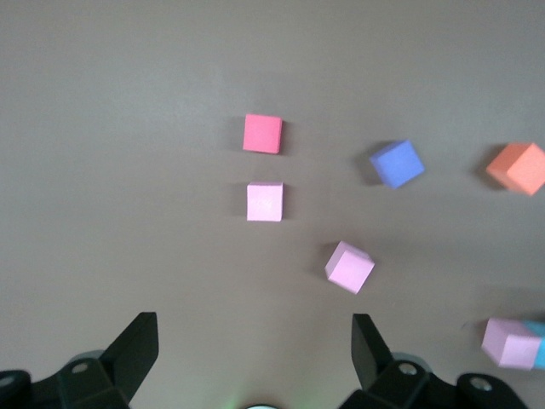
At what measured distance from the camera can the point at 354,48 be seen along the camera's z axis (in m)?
0.581

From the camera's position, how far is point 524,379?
0.683 metres

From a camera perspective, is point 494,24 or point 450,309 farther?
point 450,309

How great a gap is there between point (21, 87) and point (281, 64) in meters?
0.499

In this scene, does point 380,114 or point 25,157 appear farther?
point 25,157

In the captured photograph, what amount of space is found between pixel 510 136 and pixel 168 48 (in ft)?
2.111

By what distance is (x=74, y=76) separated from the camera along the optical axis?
617 mm

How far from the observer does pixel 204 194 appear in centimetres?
64.7

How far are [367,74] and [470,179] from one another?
0.273 meters

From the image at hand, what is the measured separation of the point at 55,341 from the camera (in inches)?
28.74

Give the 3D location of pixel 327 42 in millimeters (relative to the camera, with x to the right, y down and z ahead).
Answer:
(93, -294, 581)

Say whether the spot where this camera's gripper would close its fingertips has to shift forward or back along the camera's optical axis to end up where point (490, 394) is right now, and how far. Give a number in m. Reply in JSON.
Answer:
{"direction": "back", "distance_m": 0.073}

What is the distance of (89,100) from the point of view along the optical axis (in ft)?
2.047

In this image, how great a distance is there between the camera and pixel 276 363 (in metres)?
0.709

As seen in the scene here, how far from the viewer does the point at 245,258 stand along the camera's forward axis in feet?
2.189

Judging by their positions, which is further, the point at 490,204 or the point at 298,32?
the point at 490,204

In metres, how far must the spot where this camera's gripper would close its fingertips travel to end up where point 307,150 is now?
0.491

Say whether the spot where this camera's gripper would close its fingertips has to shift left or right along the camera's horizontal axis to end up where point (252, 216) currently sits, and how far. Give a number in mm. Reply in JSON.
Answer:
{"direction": "left", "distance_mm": 30}

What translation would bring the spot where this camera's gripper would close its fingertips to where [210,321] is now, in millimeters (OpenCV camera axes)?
(-126, 179, 535)

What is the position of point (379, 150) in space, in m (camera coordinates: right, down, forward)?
(0.193, -0.107, 0.612)

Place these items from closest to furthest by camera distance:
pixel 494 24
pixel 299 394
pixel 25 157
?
pixel 494 24 → pixel 25 157 → pixel 299 394

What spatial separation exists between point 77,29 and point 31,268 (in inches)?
19.45

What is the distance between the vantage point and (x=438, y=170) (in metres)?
0.613

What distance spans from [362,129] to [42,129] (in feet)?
2.026

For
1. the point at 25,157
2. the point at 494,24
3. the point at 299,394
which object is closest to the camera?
the point at 494,24

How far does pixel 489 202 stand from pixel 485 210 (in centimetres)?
1.7

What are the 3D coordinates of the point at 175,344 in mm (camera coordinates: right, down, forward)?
(-216, 297, 715)
